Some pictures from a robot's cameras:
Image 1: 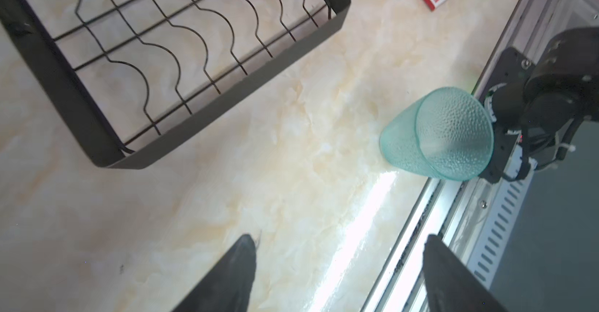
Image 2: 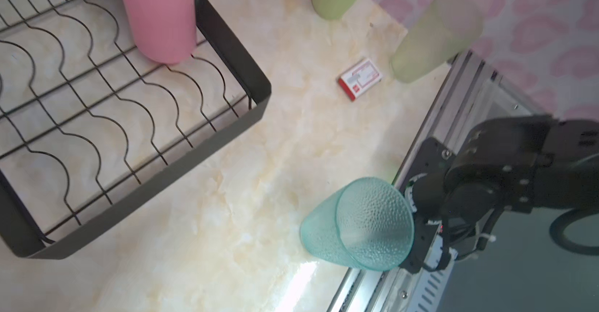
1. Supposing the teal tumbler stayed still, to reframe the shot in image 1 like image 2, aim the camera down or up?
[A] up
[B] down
A
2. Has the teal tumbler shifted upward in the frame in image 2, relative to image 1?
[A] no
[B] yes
A
